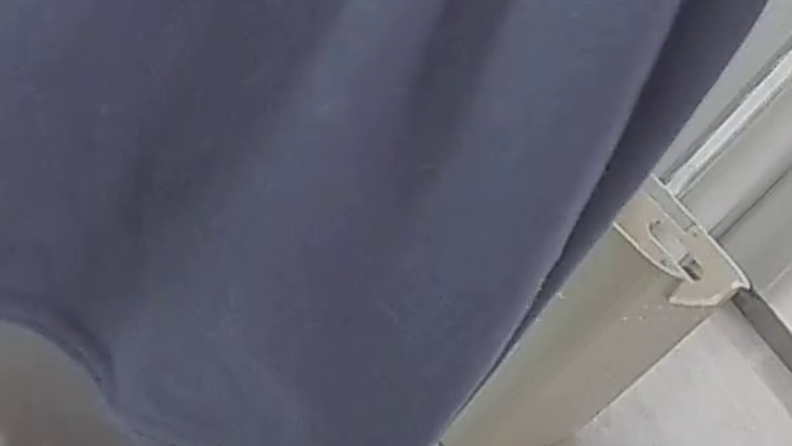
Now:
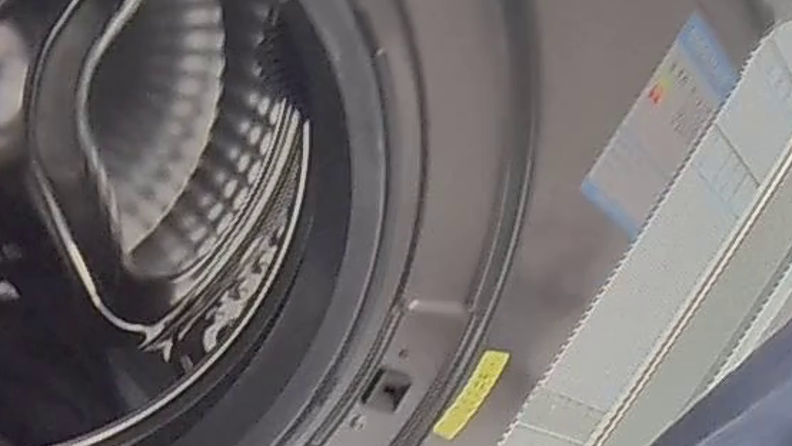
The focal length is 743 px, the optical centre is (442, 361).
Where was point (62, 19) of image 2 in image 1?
out of view
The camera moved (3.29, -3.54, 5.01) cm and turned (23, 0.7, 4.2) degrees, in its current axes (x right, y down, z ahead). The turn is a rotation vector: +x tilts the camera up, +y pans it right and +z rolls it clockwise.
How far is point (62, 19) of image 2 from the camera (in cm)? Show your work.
Match in image 1: out of view, so can't triangulate
Estimated depth: about 42.2 cm
